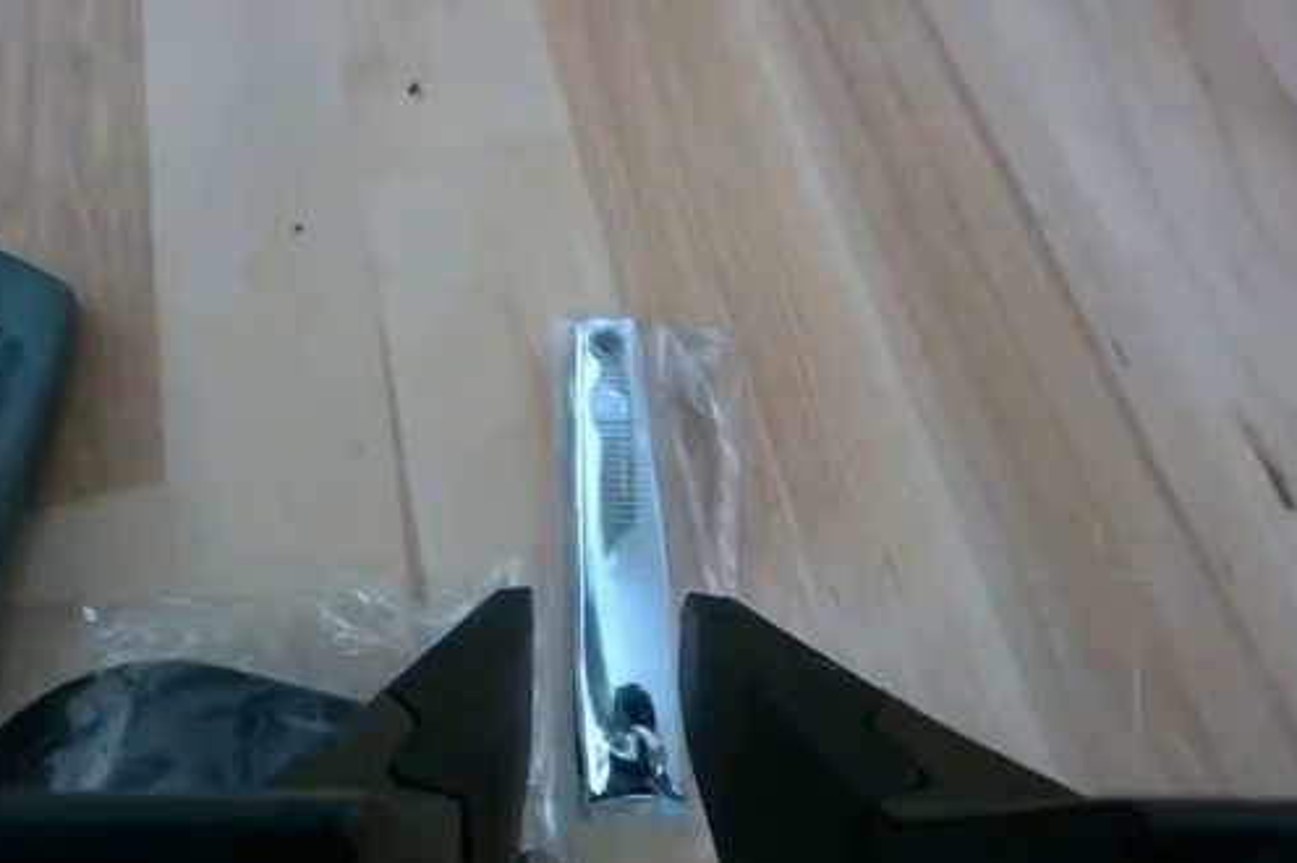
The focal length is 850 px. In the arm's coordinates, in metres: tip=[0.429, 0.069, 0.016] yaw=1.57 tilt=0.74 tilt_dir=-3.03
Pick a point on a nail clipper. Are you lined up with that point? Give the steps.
Nail clipper: at (607, 555)
Going straight down, the gripper lands at: (610, 648)
Gap right in the image ≈ 0.000 m
Gap up in the image ≈ 0.014 m
Image right, in the arm's axes = (cos(yaw), sin(yaw)) = (cos(1.57), sin(1.57)) = (0.001, 1.000)
Image up, in the arm's axes = (-sin(yaw), cos(yaw)) = (-1.000, 0.001)
Move = gap right × image right + gap up × image up = 0.000 × (0.001, 1.000) + 0.014 × (-1.000, 0.001) = (-0.014, 0.000) m
Target = tip + move = (0.429, 0.069) + (-0.014, 0.000) = (0.415, 0.069) m
Distance to move = √((-0.014)² + 0.000²) = 0.014 m
Lined up (within 0.02 m)? 0.014 < 0.02, so yes
